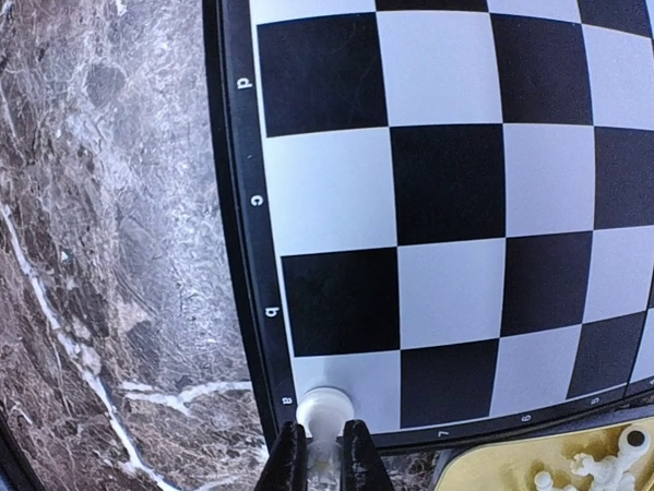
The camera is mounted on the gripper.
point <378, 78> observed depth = 9cm
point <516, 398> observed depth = 11cm
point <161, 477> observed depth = 15cm
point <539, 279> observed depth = 10cm
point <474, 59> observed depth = 9cm
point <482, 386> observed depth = 11cm
